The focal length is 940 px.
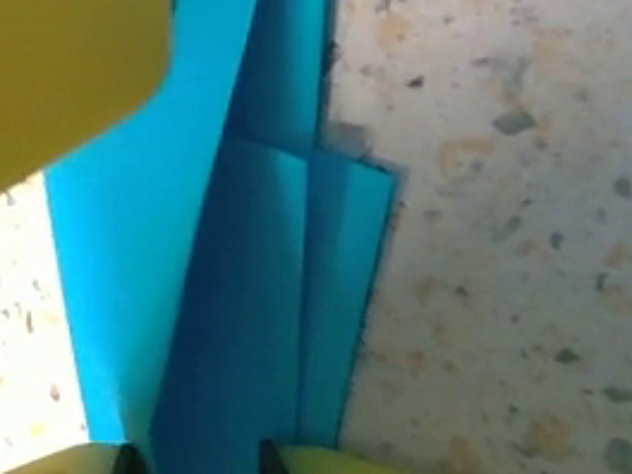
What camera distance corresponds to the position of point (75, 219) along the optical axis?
4.21 inches

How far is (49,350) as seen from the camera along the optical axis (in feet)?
0.38

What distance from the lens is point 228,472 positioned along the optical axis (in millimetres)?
100

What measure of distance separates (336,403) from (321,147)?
0.080 feet

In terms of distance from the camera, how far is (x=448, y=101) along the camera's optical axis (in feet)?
0.27

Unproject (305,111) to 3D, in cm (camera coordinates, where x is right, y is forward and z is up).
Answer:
(-0.1, 8.8, 1.2)

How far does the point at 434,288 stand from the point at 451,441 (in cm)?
1.4

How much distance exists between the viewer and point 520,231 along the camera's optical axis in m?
0.08

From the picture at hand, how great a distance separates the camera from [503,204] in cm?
8.1

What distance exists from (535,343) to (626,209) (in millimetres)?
14

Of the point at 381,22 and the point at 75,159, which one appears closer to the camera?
the point at 381,22

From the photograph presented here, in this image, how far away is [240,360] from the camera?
3.79 inches

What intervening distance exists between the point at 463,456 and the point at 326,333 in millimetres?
16

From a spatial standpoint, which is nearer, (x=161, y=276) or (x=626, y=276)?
(x=626, y=276)

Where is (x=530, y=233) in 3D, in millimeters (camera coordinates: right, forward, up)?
(17, 81, 0)

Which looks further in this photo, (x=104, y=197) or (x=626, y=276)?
(x=104, y=197)

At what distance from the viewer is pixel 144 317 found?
0.10 metres

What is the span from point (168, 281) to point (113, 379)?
0.02 metres

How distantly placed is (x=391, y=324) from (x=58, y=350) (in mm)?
47

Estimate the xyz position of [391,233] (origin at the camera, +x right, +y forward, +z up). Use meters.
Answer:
(0.007, 0.087, 0.000)

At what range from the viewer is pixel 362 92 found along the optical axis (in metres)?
0.09
